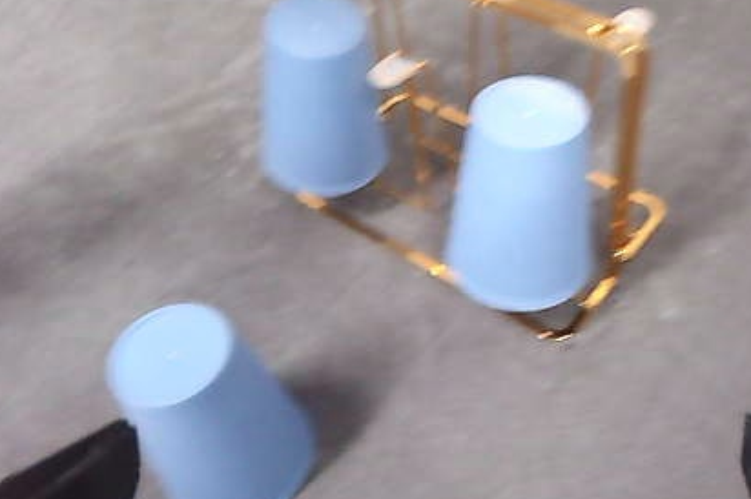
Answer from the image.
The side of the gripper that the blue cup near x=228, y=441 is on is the left.
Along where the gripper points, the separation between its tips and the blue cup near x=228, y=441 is 0.23 m.
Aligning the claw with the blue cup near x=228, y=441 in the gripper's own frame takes 0.10 m to the left and 0.15 m down.
